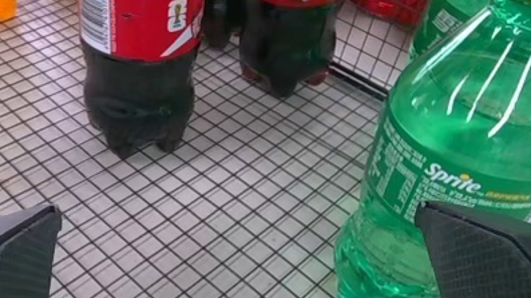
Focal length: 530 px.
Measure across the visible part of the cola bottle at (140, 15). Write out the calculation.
Actual span ≈ 5.8 cm
Opposite edges: (79, 15), (201, 15)
Span in pixels = 201 - 79 = 122 px
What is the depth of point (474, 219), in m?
0.084
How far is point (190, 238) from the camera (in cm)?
26.7
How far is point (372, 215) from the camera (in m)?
0.200
